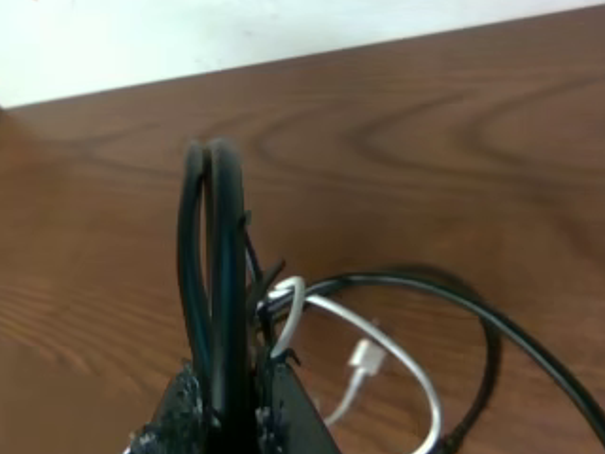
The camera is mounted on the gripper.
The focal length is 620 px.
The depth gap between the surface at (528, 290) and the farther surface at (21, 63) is 41.6 centimeters.
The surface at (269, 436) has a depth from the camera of 7.4 centimeters.
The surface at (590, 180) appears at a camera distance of 40.5 centimeters.
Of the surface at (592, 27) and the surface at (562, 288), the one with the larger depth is the surface at (592, 27).
